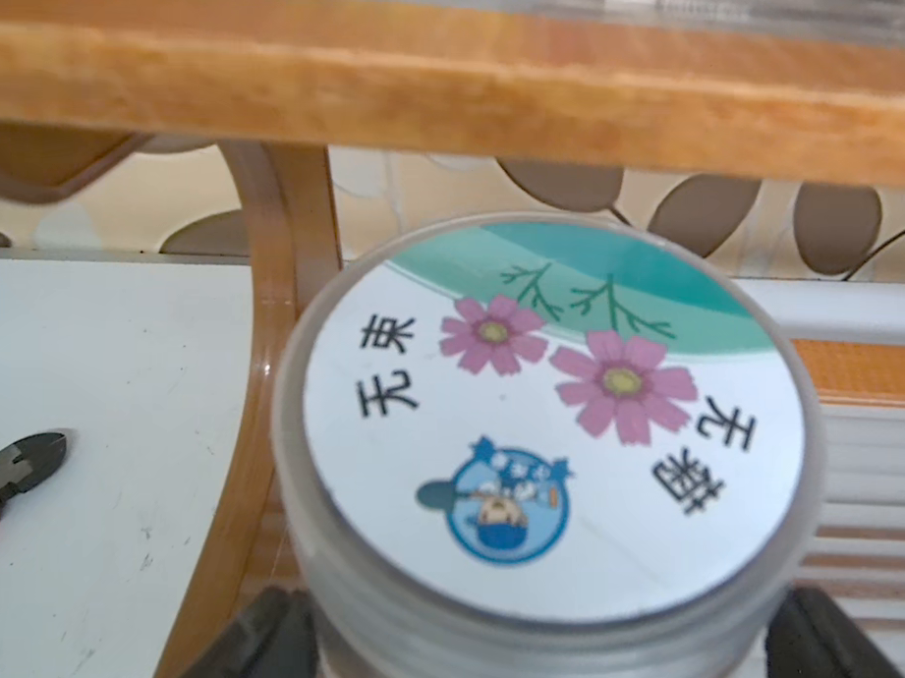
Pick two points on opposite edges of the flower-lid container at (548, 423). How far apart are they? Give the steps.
Physical span ≈ 6.4 cm
Edges: (306, 578), (823, 459)
Span in the image = √((823 − 306)² + (578 − 459)²) = 531 px
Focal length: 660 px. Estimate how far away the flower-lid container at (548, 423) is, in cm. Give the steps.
Distance = focal length × physical span ÷ span in the image = 660 × 6.4 ÷ 531 = 8.0 cm
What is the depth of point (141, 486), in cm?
34.0
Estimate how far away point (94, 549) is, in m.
0.315
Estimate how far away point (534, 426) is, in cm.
8.3
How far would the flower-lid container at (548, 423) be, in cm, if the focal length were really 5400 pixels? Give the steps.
Distance = focal length × physical span ÷ span in the image = 5400 × 6.4 ÷ 531 = 65.1 cm
